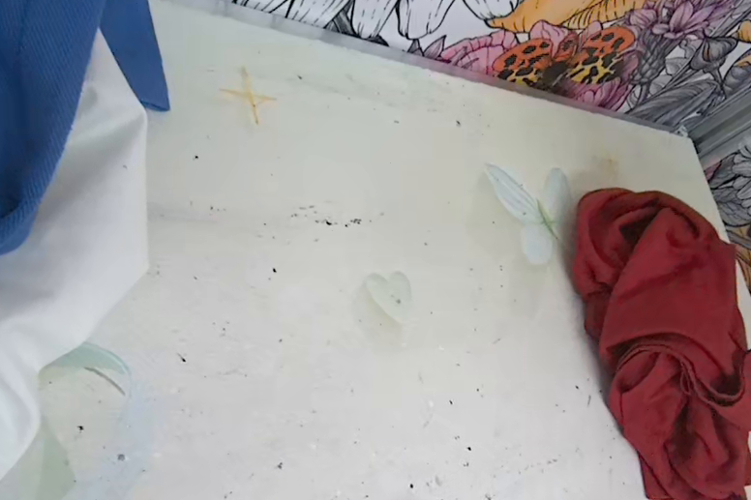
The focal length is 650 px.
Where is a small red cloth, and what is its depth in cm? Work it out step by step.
Pixel: (692, 394)
Edge pixels: (607, 371), (742, 329)
Apparent span = sqrt((742 - 607)**2 + (371 - 329)**2) = 141 px
Actual span ~ 11.2 cm
Depth = focal length * actual span / apparent span = 650 * 11.2 / 141 = 51.6 cm
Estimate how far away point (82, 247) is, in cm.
25.9
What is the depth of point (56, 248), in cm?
25.3
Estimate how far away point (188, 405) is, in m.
0.302
